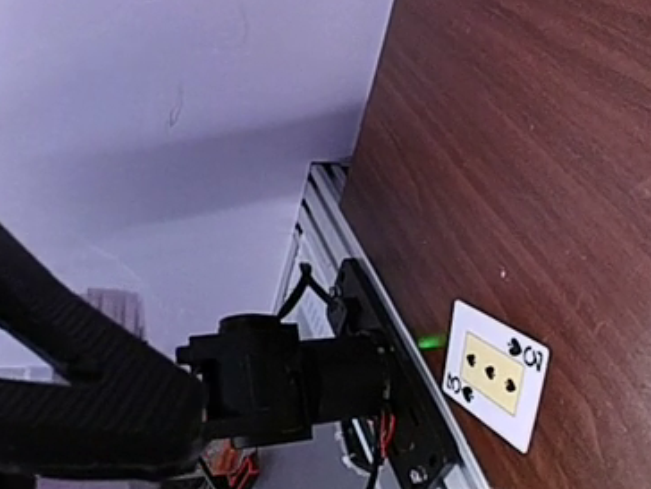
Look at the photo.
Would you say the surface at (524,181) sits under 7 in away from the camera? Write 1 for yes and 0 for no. 0
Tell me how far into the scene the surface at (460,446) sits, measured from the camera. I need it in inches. The surface at (460,446) sits about 14.5 in away.
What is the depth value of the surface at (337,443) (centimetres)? Close to 55.1 cm.
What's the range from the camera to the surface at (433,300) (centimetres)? Close to 40.0 cm.
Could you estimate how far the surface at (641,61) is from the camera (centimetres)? Close to 23.3 cm.
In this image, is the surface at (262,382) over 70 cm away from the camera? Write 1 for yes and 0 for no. 0
